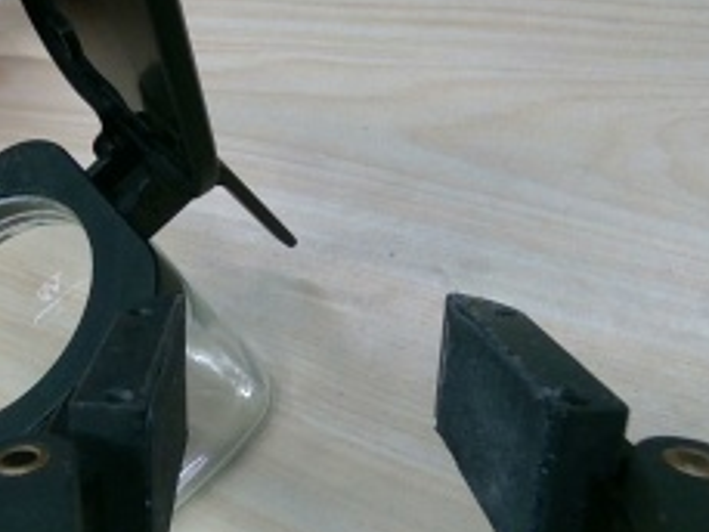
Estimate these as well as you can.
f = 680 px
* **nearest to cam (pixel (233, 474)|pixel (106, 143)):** Pixel (106, 143)
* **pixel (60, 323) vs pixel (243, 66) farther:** Pixel (243, 66)
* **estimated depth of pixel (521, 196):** 22 cm
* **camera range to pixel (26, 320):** 24 cm
